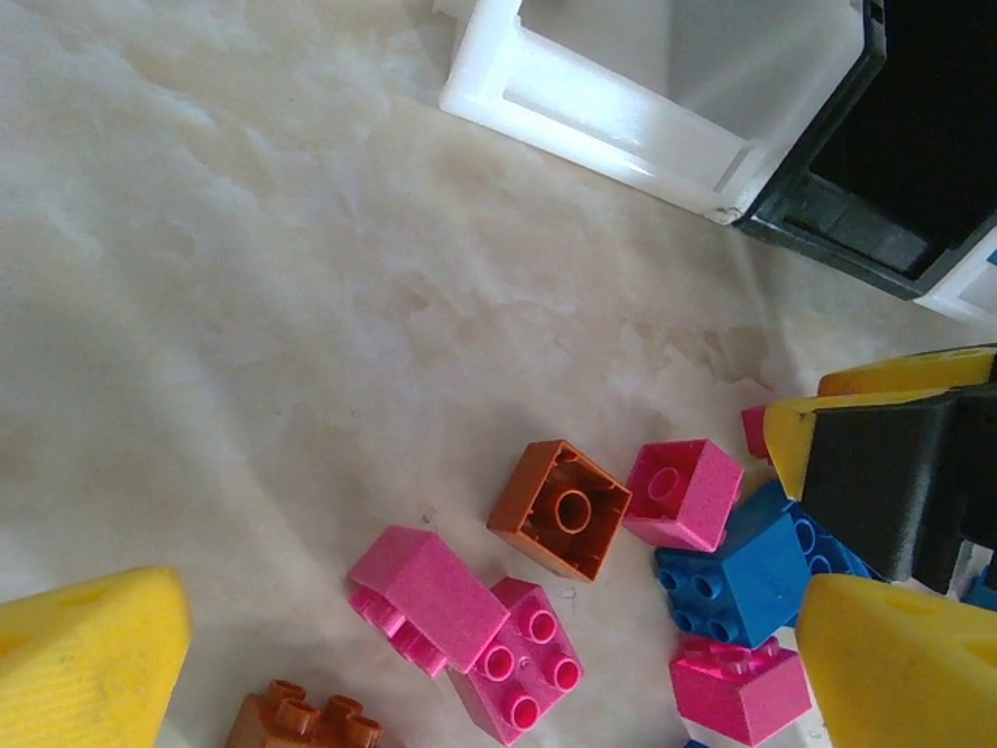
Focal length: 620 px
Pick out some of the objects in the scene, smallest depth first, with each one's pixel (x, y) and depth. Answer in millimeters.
pink toy brick: [430, 606], 149 mm
pink toy brick: [531, 664], 173 mm
brown toy brick: [556, 507], 182 mm
pink toy brick: [743, 695], 192 mm
pink toy brick: [684, 494], 194 mm
blue toy brick: [756, 582], 202 mm
white plastic bin: [692, 105], 247 mm
black plastic bin: [893, 183], 287 mm
white plastic bin: [968, 292], 287 mm

